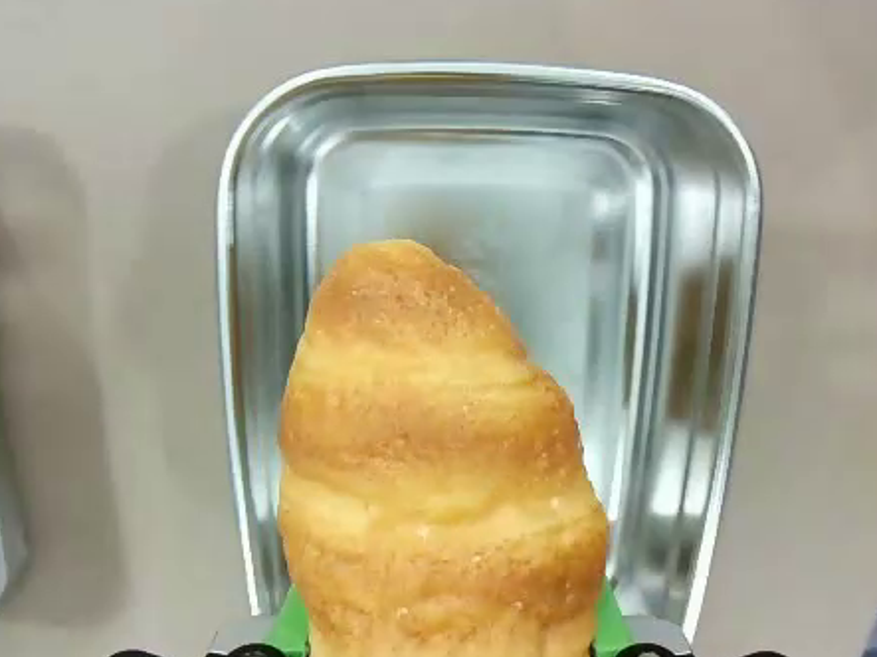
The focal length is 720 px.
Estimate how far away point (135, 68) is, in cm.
19.4
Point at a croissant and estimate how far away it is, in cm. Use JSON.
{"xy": [438, 503], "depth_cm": 9.4}
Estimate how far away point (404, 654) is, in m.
0.092
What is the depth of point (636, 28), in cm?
19.7
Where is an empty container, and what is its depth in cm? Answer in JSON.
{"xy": [487, 139], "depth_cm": 20.2}
